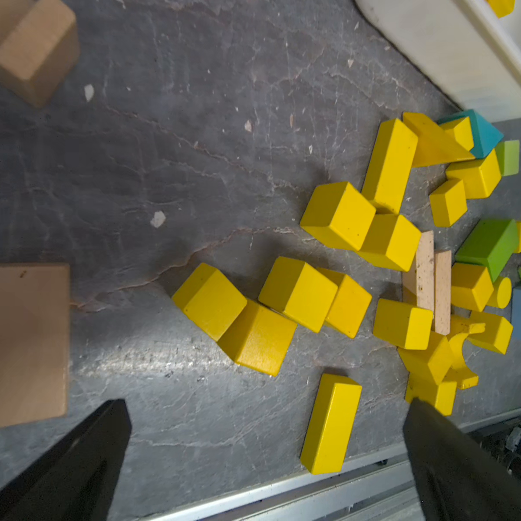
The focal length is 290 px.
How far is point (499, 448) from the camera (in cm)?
37.3
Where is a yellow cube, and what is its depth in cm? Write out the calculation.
Pixel: (298, 291)
Edge pixels: (268, 275), (330, 307)
Span in pixels = √((330 - 268)² + (307 - 275)²) = 70 px
True span ≈ 4.0 cm
Distance from the camera = focal length × true span / span in pixels = 290 × 4.0 / 70 = 16.6 cm
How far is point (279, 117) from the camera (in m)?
0.178
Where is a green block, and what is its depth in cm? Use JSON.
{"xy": [492, 241], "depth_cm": 27.9}
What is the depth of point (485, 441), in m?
0.354
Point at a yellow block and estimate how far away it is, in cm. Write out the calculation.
Pixel: (321, 454)
Edge pixels: (310, 420), (351, 431)
Span in pixels = √((351 - 310)² + (431 - 420)²) = 42 px
True span ≈ 3.2 cm
Distance from the camera = focal length × true span / span in pixels = 290 × 3.2 / 42 = 22.1 cm
